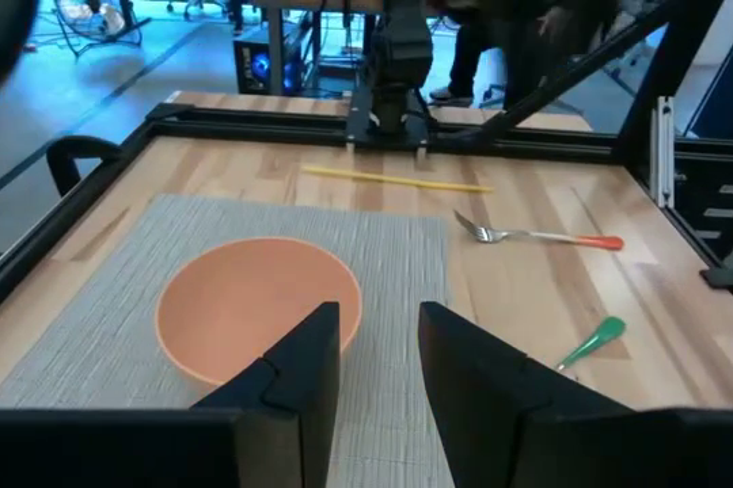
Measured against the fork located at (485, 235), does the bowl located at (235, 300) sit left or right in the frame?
left
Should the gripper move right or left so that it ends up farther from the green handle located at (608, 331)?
left
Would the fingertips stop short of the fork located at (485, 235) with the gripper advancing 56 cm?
nope
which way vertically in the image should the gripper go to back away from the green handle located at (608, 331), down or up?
up
